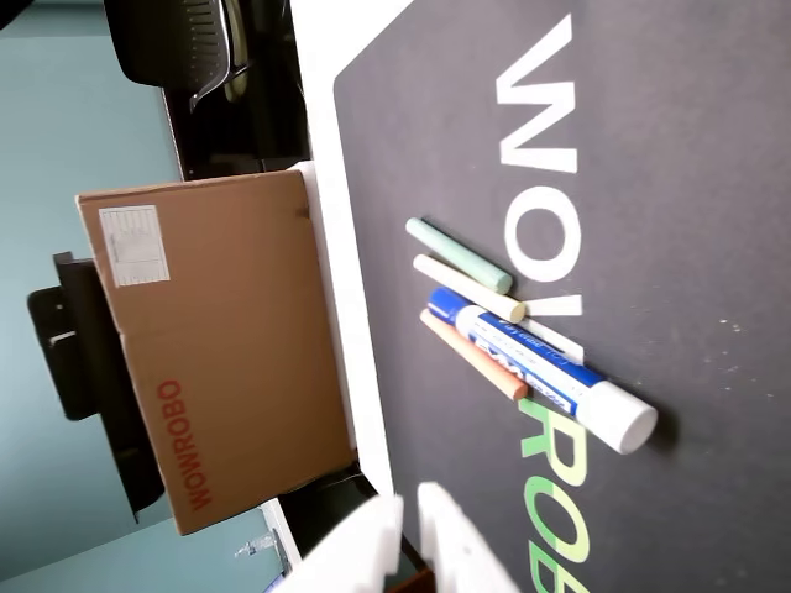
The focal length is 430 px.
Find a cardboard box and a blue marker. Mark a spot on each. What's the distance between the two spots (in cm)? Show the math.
Cardboard box: pixel (211, 358), depth ≈ 47.3 cm
Blue marker: pixel (543, 371), depth ≈ 16.4 cm
Offset across the image ≈ 25.8 cm
Depth offset = 47.3 - 16.4 = 30.9 cm
Straight-line distance = √(offset across the image² + depth offset²) = √(25.8² + 30.9²) = 40.3 cm
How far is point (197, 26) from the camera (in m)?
1.566
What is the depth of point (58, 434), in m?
1.808
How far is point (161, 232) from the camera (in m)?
0.427
